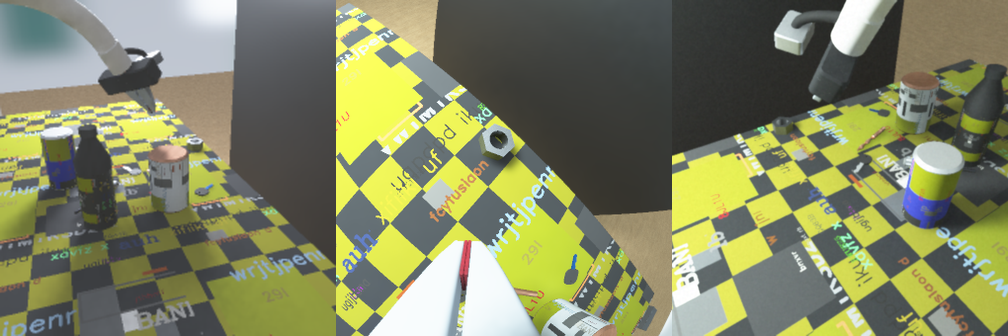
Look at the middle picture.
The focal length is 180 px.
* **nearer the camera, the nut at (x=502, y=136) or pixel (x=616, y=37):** The nut at (x=502, y=136).
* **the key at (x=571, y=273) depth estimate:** 0.240 metres.
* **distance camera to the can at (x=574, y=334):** 0.136 metres.
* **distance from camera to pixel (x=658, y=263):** 1.520 metres.
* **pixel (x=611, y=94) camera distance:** 0.417 metres.
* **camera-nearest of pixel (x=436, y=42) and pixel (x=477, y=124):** Pixel (x=477, y=124).
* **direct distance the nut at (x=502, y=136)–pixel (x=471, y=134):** 0.041 metres.
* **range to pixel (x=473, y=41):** 0.554 metres.
